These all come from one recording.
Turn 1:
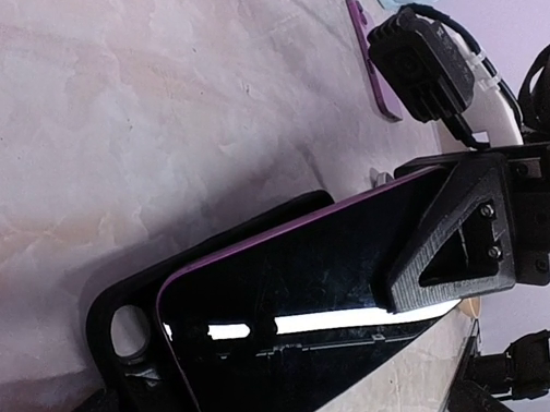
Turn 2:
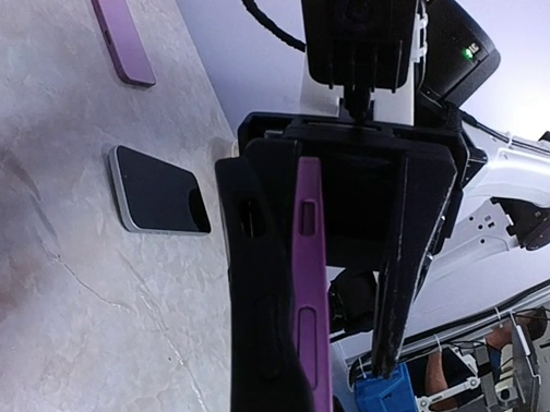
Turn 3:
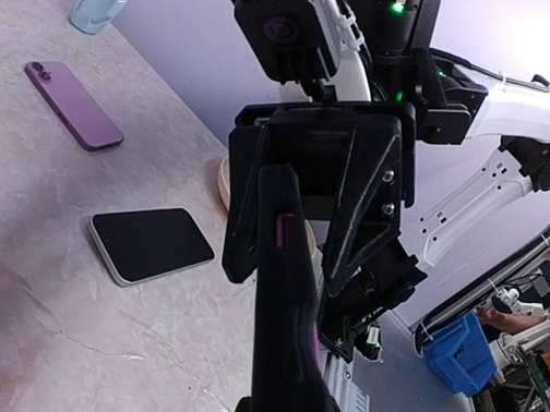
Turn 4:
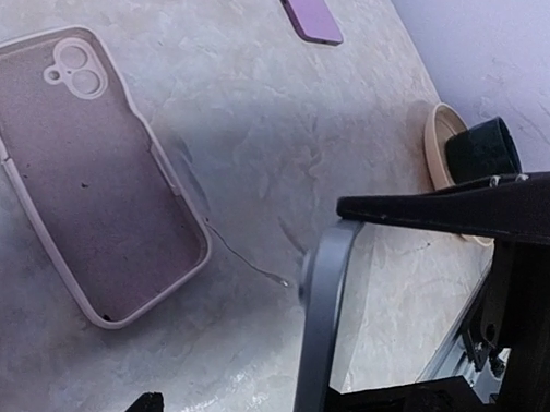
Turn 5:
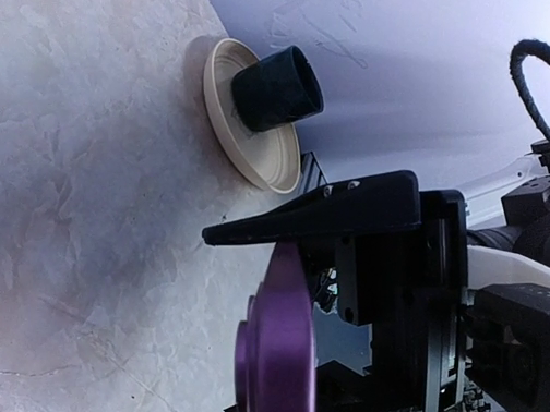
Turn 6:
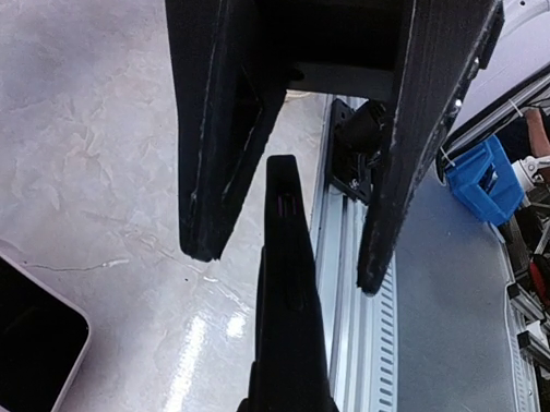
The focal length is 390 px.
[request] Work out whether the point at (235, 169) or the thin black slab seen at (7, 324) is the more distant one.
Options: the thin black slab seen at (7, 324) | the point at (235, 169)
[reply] the thin black slab seen at (7, 324)
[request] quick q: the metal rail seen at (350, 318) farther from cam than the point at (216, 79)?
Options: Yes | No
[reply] Yes
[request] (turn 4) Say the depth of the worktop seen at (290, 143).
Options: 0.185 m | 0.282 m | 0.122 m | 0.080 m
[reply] 0.282 m
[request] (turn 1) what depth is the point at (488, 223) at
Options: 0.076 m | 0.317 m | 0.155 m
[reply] 0.155 m
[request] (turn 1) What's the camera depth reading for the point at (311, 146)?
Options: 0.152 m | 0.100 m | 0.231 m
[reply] 0.231 m
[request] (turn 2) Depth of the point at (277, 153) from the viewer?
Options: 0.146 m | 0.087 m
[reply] 0.146 m
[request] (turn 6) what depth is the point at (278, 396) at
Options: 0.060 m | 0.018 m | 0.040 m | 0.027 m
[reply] 0.060 m
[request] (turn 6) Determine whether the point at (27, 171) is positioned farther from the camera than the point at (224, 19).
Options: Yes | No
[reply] Yes
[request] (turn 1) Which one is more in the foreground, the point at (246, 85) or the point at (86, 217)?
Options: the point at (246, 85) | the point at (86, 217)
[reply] the point at (86, 217)
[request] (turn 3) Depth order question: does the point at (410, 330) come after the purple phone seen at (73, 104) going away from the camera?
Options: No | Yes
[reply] Yes
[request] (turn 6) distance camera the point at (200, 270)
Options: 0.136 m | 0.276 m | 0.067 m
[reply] 0.276 m
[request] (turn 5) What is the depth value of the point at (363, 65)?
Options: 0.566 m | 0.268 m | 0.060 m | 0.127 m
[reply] 0.566 m
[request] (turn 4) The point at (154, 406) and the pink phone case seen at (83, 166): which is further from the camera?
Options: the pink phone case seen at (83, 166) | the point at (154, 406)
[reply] the pink phone case seen at (83, 166)
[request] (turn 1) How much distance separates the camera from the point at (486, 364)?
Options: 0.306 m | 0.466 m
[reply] 0.466 m
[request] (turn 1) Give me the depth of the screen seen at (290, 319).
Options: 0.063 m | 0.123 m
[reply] 0.123 m
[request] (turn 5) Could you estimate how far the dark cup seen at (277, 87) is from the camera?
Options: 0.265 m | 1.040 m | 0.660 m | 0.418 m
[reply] 0.418 m
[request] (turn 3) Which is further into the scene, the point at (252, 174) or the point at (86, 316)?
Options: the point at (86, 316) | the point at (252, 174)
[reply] the point at (86, 316)
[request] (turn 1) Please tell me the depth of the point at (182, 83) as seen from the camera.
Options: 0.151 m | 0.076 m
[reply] 0.151 m
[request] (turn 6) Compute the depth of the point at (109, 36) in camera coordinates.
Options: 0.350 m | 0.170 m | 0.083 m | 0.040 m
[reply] 0.350 m
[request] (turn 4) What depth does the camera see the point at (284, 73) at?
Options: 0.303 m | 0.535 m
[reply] 0.303 m
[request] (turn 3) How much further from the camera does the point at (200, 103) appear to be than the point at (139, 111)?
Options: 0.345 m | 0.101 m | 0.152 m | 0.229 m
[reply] 0.229 m
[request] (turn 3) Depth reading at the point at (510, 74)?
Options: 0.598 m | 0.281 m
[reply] 0.598 m
